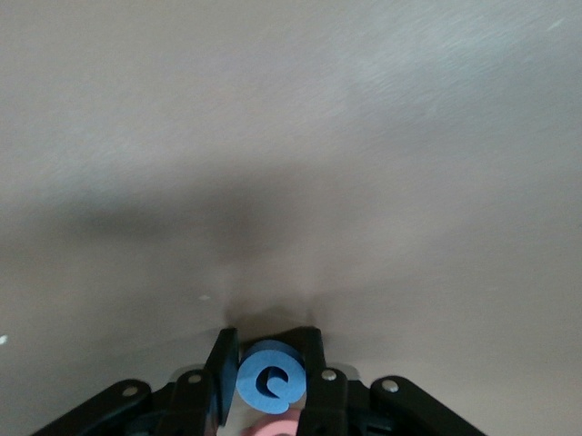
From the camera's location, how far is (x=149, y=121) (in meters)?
0.14

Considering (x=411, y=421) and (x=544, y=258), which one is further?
(x=544, y=258)

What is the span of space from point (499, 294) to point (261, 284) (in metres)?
0.10

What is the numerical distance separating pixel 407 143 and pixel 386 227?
3.5 centimetres

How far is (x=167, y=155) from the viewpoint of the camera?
14.3 centimetres

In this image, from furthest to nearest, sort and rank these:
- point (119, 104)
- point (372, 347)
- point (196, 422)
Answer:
point (372, 347), point (119, 104), point (196, 422)

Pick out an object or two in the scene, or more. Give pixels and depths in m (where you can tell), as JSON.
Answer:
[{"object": "red letter", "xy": [278, 425]}, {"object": "blue letter", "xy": [269, 381], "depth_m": 0.146}]

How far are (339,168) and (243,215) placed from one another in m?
0.04

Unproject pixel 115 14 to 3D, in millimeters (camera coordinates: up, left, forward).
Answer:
(78, 67, 132)

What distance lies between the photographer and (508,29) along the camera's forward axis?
0.427 ft

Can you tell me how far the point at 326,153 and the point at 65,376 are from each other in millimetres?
162

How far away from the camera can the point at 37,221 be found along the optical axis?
151 mm

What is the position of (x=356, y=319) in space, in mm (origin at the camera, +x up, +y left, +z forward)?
(-45, -28, 157)

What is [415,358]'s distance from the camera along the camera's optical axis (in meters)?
0.16

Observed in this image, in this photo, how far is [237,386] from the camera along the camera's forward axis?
0.479 ft

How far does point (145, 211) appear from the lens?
148mm

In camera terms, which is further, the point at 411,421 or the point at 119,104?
the point at 119,104

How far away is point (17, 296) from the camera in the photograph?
0.520 feet
